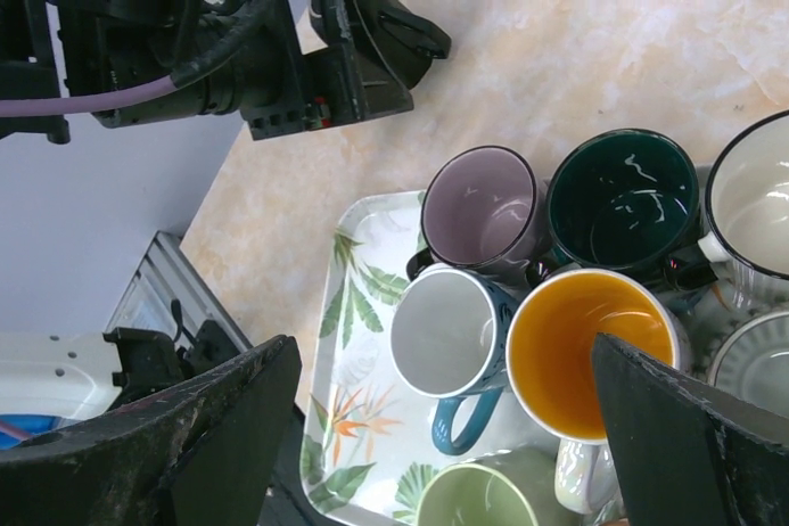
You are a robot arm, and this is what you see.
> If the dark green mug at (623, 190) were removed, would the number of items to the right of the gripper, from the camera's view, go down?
Yes.
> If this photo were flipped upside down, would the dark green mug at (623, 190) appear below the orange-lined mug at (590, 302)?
Yes.
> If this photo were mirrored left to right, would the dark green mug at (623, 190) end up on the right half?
No.
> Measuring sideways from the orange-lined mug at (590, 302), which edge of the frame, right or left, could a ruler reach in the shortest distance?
Right.
